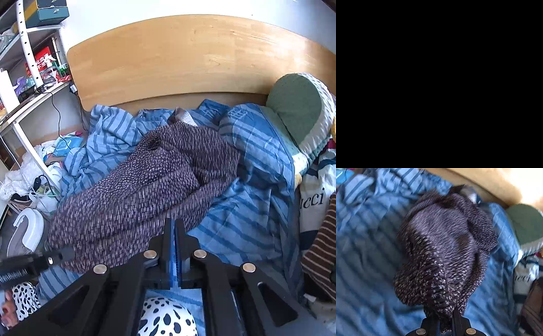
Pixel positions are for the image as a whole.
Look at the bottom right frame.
- the spot at pixel column 484, row 300 depth value: 34 cm
- the spot at pixel column 500, row 314 depth value: 35 cm
- the spot at pixel column 469, row 308 depth value: 30 cm
- the spot at pixel column 384, row 227 depth value: 29 cm
- the spot at pixel column 507, row 178 depth value: 54 cm
- the spot at pixel column 440, row 176 depth value: 55 cm
- distance from camera to the spot at pixel column 536, row 274: 47 cm
